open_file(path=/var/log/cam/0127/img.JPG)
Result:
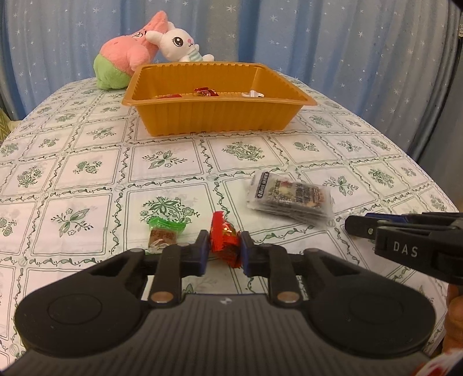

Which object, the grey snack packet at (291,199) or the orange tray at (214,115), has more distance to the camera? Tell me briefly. The orange tray is the more distant one.
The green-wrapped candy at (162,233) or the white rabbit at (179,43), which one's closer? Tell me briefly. The green-wrapped candy.
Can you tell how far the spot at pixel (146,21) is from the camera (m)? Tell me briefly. Looks like 0.610 m.
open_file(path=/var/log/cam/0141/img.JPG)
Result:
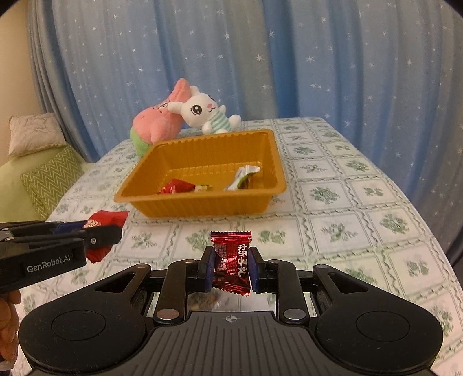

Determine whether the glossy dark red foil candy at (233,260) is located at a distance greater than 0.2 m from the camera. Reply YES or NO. NO.
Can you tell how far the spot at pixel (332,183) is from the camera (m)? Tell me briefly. About 0.376 m from the camera.
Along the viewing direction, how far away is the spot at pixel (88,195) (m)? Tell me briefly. Roughly 0.468 m from the viewpoint.
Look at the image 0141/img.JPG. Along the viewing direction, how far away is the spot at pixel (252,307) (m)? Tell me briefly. About 0.218 m from the camera.
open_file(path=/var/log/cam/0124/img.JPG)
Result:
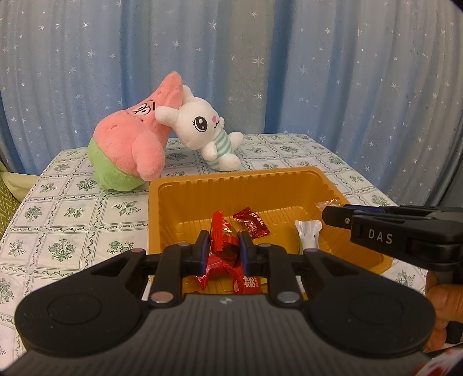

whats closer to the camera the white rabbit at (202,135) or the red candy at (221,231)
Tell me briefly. The red candy is the nearer one.
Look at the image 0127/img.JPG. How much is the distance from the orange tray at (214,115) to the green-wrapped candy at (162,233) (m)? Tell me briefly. Approximately 0.180 m.
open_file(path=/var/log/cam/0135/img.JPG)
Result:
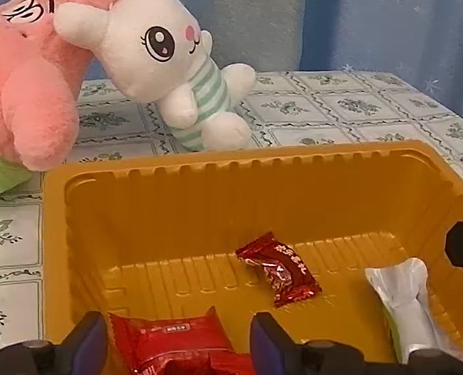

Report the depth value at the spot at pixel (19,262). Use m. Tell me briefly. Around 0.303 m.
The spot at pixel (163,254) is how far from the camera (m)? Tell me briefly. 0.313 m from the camera.
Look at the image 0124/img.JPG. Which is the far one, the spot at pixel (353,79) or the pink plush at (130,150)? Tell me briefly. The farther one is the spot at pixel (353,79).
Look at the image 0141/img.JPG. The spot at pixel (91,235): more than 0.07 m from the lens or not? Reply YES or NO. YES.
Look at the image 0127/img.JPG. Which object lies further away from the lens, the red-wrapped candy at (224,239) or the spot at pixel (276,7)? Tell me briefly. The spot at pixel (276,7) sits farther back.
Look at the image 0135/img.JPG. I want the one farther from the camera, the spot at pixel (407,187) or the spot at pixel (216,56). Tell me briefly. Farther: the spot at pixel (216,56)
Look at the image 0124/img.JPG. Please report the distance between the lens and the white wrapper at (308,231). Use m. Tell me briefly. I'd say 0.285 m.
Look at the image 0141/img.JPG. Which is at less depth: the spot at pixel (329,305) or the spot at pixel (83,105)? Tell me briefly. It's the spot at pixel (329,305).
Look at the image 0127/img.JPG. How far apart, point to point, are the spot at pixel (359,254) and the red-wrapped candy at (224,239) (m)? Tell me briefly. Roughly 0.136 m.
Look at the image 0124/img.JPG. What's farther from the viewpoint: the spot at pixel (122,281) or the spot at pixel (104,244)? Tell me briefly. The spot at pixel (104,244) is further.
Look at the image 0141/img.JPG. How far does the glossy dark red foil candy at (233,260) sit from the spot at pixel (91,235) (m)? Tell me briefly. My estimate is 0.115 m.
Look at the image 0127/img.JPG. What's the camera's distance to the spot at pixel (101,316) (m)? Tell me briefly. The depth is 0.045 m.
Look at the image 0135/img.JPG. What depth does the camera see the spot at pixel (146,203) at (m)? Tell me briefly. The camera is 0.295 m from the spot at pixel (146,203).
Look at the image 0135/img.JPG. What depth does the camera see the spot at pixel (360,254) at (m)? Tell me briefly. Around 0.342 m.
